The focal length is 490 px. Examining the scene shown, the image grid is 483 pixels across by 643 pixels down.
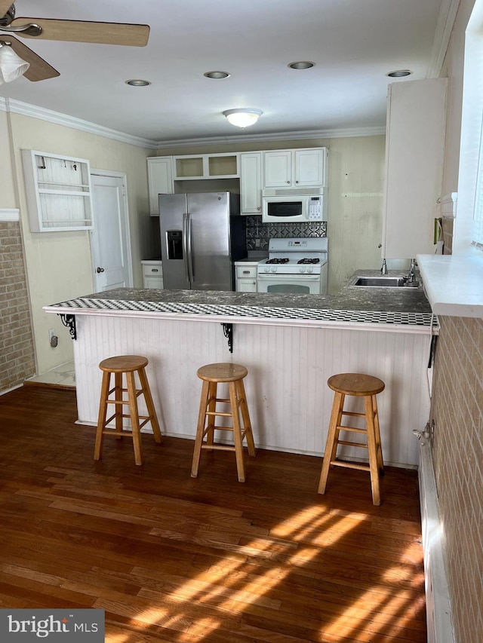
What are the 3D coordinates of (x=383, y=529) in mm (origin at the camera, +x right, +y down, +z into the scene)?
(638, 934, 2215)

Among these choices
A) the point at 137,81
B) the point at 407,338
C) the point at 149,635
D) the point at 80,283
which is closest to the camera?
the point at 149,635

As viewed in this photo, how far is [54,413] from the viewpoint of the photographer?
11.9ft

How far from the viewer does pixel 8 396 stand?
13.3ft

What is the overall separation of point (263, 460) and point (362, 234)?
3664 millimetres

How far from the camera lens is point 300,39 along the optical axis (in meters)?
2.79

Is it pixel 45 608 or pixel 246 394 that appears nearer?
pixel 45 608

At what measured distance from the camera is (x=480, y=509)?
3.50 feet

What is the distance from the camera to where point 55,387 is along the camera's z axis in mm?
4199

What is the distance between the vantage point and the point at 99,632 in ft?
5.57

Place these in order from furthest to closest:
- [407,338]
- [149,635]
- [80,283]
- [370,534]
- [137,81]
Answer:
1. [80,283]
2. [137,81]
3. [407,338]
4. [370,534]
5. [149,635]

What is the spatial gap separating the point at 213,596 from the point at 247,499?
0.65 metres

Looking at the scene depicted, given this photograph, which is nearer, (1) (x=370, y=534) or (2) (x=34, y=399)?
(1) (x=370, y=534)

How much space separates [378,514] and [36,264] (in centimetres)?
358

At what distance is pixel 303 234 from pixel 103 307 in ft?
11.6

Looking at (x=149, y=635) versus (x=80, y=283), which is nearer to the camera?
(x=149, y=635)

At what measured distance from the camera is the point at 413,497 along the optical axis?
244 cm

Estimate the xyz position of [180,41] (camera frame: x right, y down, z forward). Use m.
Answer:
(-0.34, -1.57, 2.76)

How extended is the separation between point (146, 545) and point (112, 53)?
8.82 ft

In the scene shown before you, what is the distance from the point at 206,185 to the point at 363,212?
6.51ft

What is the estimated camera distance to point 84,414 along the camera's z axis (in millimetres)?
3412

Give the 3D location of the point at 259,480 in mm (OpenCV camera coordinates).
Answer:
(99, 850, 2637)

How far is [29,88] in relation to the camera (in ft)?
12.1
